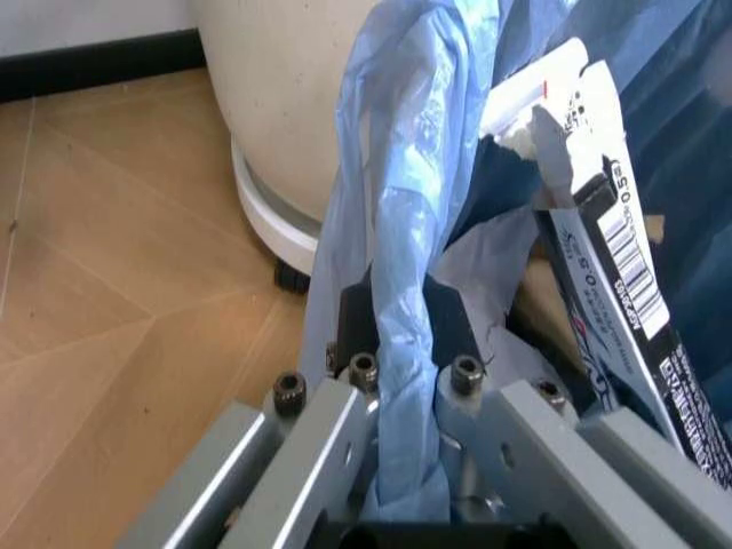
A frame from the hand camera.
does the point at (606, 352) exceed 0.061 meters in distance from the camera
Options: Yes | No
Yes
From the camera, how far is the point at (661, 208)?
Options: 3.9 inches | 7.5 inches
7.5 inches
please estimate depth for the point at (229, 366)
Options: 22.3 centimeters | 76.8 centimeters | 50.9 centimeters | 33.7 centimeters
50.9 centimeters
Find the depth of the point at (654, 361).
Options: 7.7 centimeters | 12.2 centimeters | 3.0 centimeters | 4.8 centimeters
12.2 centimeters
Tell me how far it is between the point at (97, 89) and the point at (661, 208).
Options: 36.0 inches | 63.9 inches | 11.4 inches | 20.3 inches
36.0 inches
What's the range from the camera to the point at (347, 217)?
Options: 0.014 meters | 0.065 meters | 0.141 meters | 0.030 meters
0.141 meters
